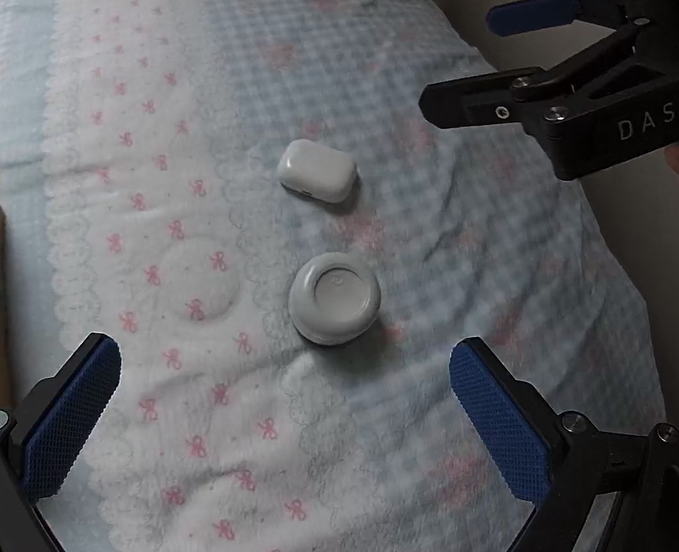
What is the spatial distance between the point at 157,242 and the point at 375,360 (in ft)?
0.567

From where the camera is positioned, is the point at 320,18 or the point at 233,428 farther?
the point at 320,18

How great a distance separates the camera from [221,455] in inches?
8.82

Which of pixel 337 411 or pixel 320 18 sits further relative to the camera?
pixel 320 18

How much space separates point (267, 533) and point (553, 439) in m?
0.216

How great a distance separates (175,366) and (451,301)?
19.6 cm

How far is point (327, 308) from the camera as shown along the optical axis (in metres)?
0.246

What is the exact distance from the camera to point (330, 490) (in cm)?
22.8

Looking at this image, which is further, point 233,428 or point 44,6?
point 44,6

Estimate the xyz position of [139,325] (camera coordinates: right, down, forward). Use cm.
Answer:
(-13.2, 3.6, 23.8)

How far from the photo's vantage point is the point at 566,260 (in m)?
0.311

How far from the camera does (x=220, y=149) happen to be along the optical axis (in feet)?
0.944

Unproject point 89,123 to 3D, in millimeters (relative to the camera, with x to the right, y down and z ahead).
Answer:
(-216, -130, 272)

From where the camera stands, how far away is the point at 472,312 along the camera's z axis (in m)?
0.278

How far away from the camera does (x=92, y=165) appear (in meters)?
0.261

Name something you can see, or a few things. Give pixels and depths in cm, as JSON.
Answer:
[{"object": "round jar", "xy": [335, 296], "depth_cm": 24.9}, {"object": "earbud case", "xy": [317, 169], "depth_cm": 28.5}]

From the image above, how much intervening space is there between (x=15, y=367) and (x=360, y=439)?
248 mm

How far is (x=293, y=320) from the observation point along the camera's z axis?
25.0cm
